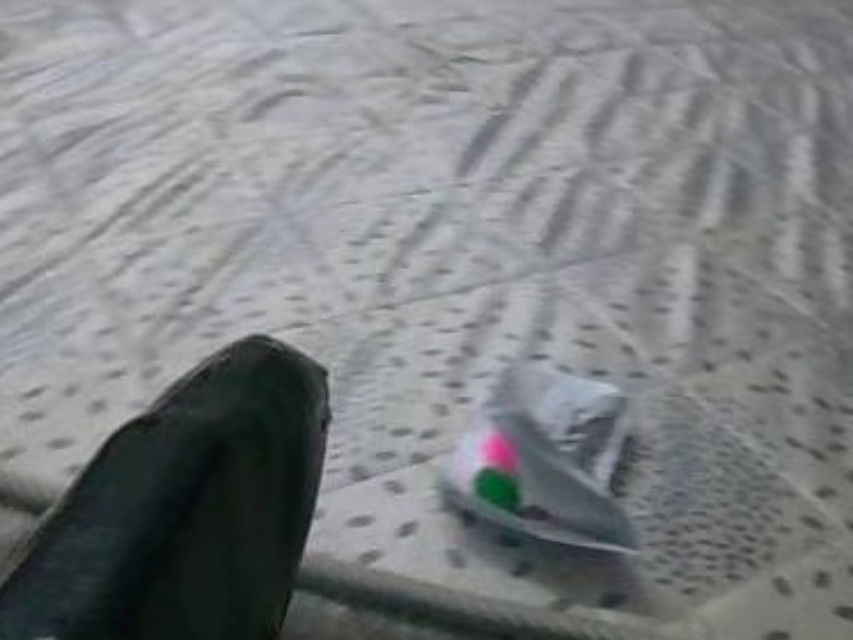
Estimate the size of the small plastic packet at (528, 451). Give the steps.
Physical size ≈ 6.0 cm
Edge pixels: (459, 442), (618, 464)
Size in pixels = √((618 − 459)² + (464 − 442)²) = 161 px
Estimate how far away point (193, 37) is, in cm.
69.7
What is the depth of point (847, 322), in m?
0.453
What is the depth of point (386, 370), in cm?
38.6
